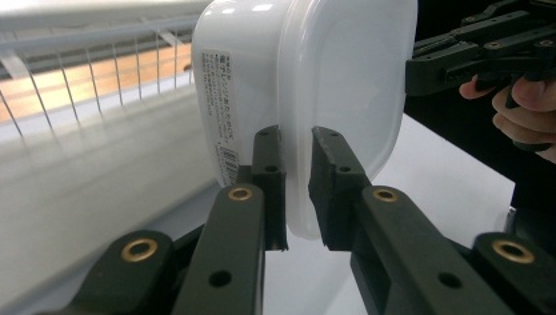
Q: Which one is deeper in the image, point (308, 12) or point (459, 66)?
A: point (459, 66)
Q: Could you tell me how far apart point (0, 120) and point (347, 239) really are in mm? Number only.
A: 387
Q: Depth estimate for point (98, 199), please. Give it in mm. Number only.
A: 261
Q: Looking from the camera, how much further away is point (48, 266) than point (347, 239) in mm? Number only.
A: 128
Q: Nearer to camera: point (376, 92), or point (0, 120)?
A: point (376, 92)
